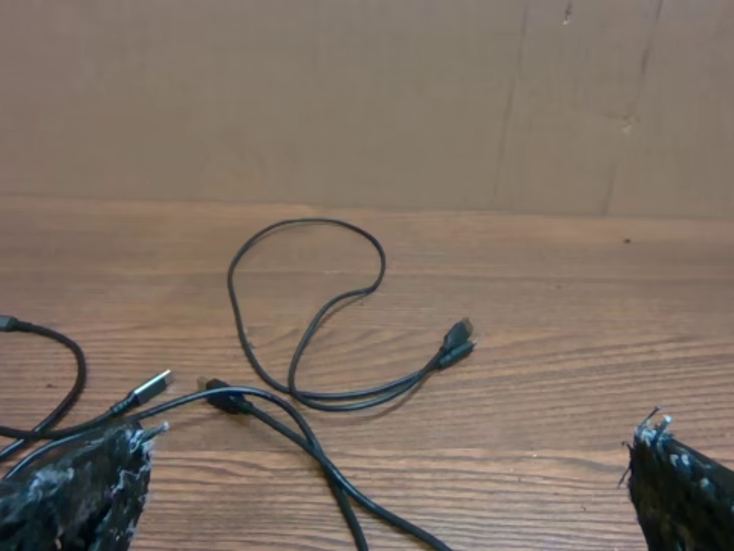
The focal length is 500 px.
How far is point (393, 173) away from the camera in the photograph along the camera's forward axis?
0.61 m

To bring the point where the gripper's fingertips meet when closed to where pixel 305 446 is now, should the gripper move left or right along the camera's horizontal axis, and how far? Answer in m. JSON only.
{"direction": "left", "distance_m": 0.041}

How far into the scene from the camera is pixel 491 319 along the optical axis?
421 millimetres

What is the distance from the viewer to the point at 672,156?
1.929ft

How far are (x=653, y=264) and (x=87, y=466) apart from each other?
1.836 feet

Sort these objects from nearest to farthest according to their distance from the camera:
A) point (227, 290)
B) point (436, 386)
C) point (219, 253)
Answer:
point (436, 386) < point (227, 290) < point (219, 253)

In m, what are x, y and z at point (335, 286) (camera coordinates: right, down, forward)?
(-0.028, 0.011, 0.461)

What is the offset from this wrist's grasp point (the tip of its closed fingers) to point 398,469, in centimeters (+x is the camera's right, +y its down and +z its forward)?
(1.4, 7.9, 19.4)

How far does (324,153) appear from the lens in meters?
0.60

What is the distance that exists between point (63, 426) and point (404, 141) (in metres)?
0.44

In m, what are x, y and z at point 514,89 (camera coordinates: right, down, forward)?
(0.168, -0.212, 0.555)

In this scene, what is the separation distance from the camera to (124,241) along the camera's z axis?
53.2 centimetres

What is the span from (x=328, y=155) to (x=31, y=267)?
0.32 meters

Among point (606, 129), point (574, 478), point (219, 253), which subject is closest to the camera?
point (574, 478)

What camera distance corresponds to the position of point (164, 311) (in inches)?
16.64

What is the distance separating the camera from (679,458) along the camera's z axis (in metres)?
0.08

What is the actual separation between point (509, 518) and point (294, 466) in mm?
124

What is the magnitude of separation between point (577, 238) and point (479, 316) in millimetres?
215

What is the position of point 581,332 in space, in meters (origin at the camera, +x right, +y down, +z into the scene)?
(0.180, 0.048, 0.406)

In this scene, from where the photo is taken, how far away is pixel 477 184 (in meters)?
0.61

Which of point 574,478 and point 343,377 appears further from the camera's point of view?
point 343,377

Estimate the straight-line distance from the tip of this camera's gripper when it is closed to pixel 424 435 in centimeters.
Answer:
22.8

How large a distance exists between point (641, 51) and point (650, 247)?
0.716 ft

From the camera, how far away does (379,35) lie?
0.53 metres

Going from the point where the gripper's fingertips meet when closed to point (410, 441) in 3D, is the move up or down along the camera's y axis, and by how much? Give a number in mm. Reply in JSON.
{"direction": "down", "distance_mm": 69}

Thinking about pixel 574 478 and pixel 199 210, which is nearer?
pixel 574 478

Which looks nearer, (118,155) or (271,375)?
(271,375)
